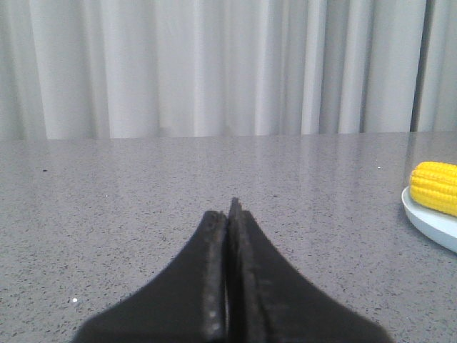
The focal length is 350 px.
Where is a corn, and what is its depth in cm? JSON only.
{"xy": [433, 179], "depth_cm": 37.2}
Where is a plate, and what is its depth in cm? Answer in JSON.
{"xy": [437, 228], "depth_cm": 31.3}
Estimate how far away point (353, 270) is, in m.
0.29
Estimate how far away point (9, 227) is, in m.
0.37
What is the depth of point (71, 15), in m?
0.70
